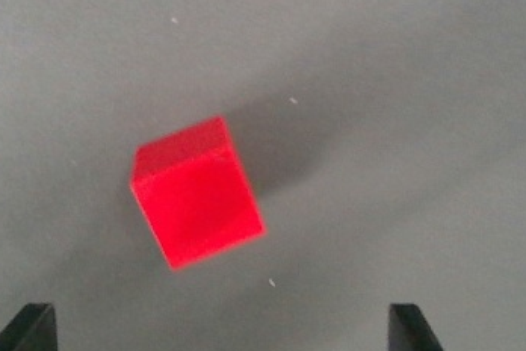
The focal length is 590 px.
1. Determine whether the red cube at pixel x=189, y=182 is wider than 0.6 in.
yes
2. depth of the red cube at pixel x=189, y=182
Roughly 18.4 cm from the viewpoint.
